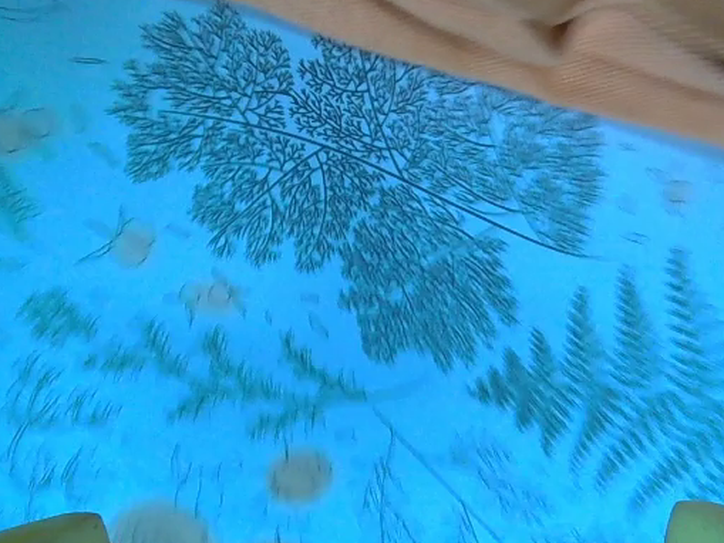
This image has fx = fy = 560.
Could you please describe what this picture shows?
A close, slightly blurry view shows a bright blue surface printed with dark fern-like leaves and pale round spots, with peach-coloured fabric along the top and yellowish-green gripper tips at the bottom corners.

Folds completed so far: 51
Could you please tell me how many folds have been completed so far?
So far, 51 folds have been completed.

How far do you have to raise or lower the gripper, in its own frame, to point straight at the point at pixel (596, 49)? Give it in centimeters.
up by 7.6

Does the point at pixel (596, 49) appear on the left or right relative to the tool tip?
right

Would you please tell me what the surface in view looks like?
It is a bright blue surface with a pattern of dark, fern-like leaves.

What's the along-axis gap between the gripper tips and the point at pixel (596, 49)? Give it in centimeters.
10.7

